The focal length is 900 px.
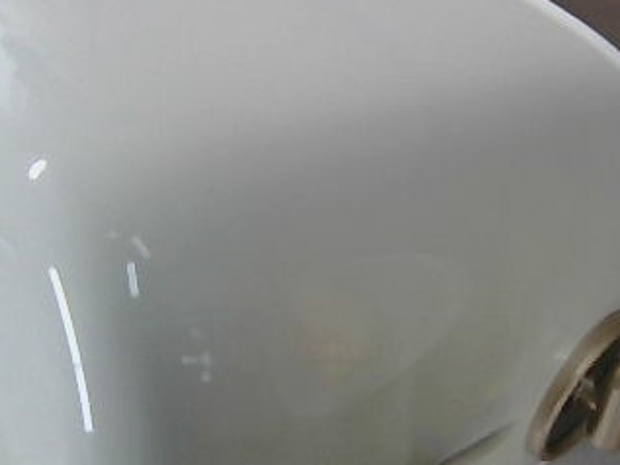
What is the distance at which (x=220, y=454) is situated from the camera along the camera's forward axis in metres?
0.127

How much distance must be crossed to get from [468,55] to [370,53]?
0.024m

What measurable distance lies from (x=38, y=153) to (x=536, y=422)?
11.6 cm

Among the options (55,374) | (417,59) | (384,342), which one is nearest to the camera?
(55,374)

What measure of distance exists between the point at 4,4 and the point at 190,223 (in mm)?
50

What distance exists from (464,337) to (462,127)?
3.7 cm

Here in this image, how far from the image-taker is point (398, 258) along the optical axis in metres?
0.145

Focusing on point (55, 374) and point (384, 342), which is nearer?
point (55, 374)

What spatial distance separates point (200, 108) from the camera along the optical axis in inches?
5.29

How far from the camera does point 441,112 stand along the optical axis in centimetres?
15.9

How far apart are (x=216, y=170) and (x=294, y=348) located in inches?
1.10

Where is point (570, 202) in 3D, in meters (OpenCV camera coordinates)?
(0.051, -0.006, 0.174)

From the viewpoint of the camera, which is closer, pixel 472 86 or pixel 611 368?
pixel 472 86

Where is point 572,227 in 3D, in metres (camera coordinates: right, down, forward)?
(0.052, -0.001, 0.175)

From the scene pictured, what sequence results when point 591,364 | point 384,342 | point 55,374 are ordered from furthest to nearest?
point 591,364 → point 384,342 → point 55,374

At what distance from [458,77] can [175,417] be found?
8.4 centimetres

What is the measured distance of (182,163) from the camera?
5.02 inches

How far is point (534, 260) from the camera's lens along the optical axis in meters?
0.167

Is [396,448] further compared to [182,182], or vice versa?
[396,448]

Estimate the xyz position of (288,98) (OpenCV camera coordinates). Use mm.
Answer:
(-3, -21, 144)

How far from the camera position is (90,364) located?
12.0 centimetres

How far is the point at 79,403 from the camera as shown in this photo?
4.78 inches

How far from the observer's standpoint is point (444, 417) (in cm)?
15.9
